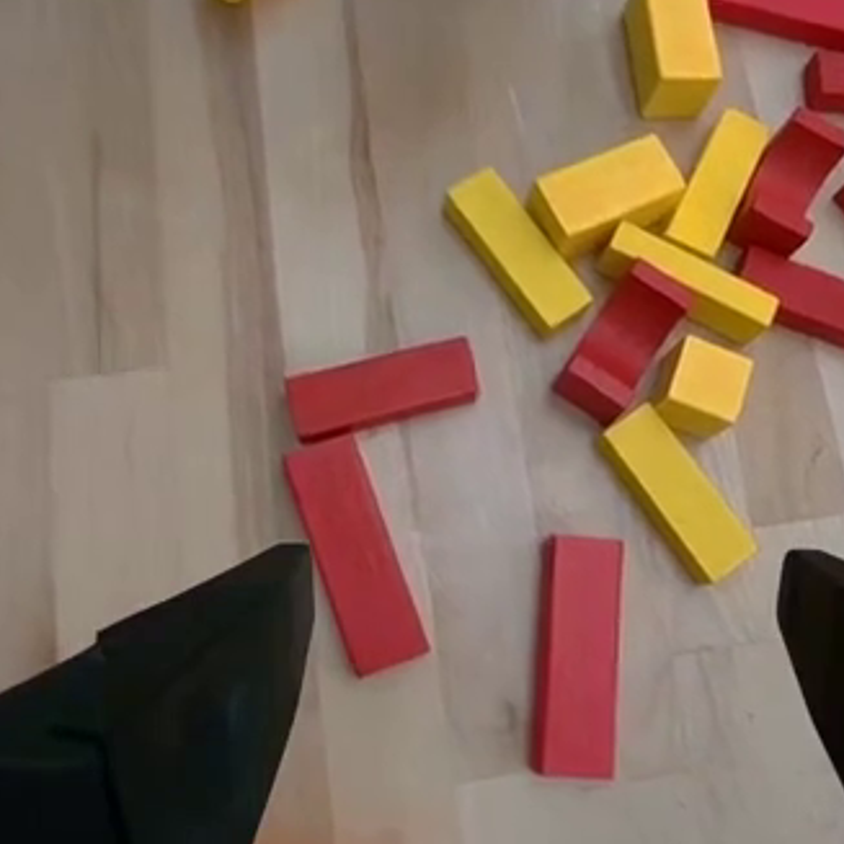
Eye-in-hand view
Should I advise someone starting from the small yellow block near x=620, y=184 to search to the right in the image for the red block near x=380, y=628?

no

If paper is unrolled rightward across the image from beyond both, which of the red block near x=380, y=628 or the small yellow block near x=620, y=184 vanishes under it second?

the small yellow block

